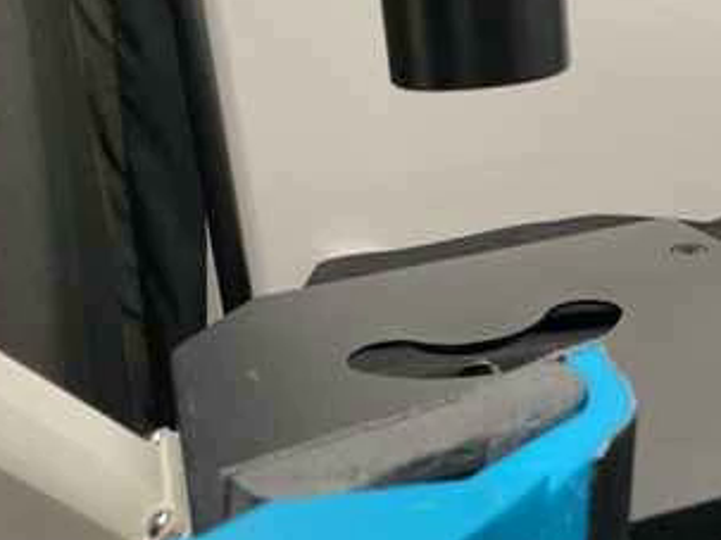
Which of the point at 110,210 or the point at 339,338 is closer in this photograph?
the point at 339,338

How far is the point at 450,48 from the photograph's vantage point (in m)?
0.24

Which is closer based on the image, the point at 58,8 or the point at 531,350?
the point at 531,350

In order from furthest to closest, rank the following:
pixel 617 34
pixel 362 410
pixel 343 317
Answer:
pixel 617 34, pixel 343 317, pixel 362 410

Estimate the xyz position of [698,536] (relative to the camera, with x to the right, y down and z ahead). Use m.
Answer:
(0.066, 0.052, 0.207)

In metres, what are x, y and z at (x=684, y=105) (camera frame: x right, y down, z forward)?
(0.271, -0.138, 0.875)

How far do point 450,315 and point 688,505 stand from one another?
0.389 ft

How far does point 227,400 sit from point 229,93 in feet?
2.25

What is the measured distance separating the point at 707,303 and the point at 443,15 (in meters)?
0.12

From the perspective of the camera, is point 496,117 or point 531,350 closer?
point 531,350

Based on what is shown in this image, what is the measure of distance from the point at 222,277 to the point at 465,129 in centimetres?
25.4

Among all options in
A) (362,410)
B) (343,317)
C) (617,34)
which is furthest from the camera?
(617,34)

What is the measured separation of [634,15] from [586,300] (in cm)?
60.5

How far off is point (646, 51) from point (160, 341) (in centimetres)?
49.8

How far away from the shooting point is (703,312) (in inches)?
11.56

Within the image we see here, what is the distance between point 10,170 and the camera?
886 millimetres

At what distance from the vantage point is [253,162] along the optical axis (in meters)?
0.94

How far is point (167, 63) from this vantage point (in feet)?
3.02

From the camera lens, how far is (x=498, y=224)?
92.7 cm

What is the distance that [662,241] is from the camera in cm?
35.7

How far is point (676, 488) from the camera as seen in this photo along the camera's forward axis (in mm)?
212

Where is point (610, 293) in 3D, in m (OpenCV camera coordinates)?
(0.075, 0.007, 0.316)

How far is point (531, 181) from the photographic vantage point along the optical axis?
0.91 meters
